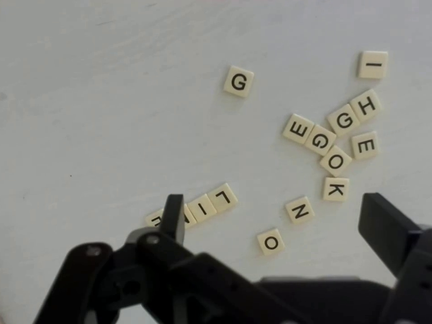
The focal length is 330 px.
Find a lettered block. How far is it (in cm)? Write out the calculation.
Location: (320, 140)
Opposite edges: (314, 151), (327, 129)
Size in the image = √((327 - 314)² + (151 - 129)²) = 26 px
Actual size ≈ 1.9 cm
Distance = focal length · actual size / size in the image = 330 · 1.9 / 26 = 24.1 cm
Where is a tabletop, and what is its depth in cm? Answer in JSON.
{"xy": [102, 112], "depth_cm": 25.3}
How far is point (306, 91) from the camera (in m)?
0.24
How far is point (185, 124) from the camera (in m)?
0.25
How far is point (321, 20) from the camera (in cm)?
23.1
